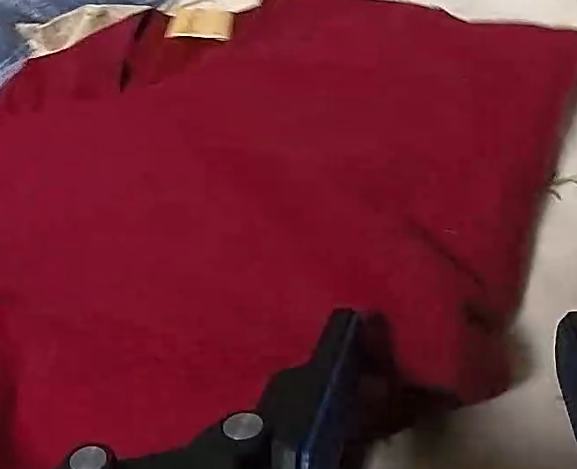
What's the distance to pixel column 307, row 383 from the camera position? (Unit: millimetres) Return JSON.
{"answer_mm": 99}
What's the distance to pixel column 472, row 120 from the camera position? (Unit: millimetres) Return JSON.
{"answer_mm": 152}
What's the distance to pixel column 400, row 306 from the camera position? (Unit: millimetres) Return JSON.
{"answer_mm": 133}
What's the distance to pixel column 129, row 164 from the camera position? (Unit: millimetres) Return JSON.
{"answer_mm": 210}
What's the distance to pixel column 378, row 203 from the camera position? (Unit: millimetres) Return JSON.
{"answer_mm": 151}
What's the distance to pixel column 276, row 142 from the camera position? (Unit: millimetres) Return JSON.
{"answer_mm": 179}
